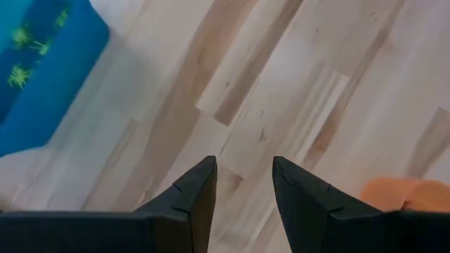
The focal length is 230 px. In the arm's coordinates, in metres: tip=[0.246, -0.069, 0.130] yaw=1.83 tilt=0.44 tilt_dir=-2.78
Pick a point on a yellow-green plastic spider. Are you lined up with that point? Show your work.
Yellow-green plastic spider: pixel (19, 76)
Going straight down, the gripper lands at: (242, 156)
Error right in the picture ≈ -0.261 m
Error up in the picture ≈ 0.095 m
Picture right, in the arm's axes = (cos(yaw), sin(yaw)) = (cos(1.83), sin(1.83)) = (-0.256, 0.967)
Picture up, in the arm's axes = (-sin(yaw), cos(yaw)) = (-0.967, -0.256)
Move = error right · picture right + error up · picture up = -0.261 · (-0.256, 0.967) + 0.095 · (-0.967, -0.256) = (-0.025, -0.277) m
Goal = tip + move = (0.246, -0.069) + (-0.025, -0.277) = (0.221, -0.346) m
Length of the move = √((-0.025)² + (-0.277)²) = 0.278 m
Lined up (within 0.02 m)? 0.278 ≥ 0.02, so no
